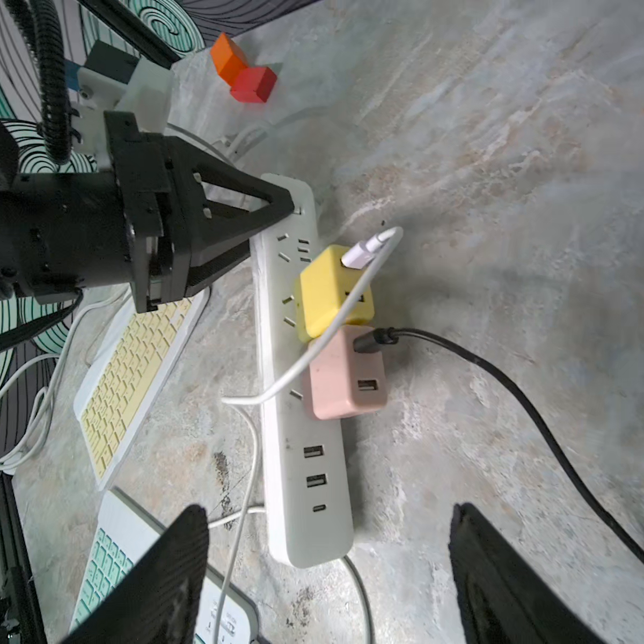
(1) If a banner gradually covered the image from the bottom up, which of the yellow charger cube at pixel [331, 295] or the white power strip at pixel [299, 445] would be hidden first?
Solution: The white power strip
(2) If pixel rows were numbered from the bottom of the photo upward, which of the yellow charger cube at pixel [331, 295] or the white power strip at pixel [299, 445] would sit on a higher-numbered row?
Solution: The yellow charger cube
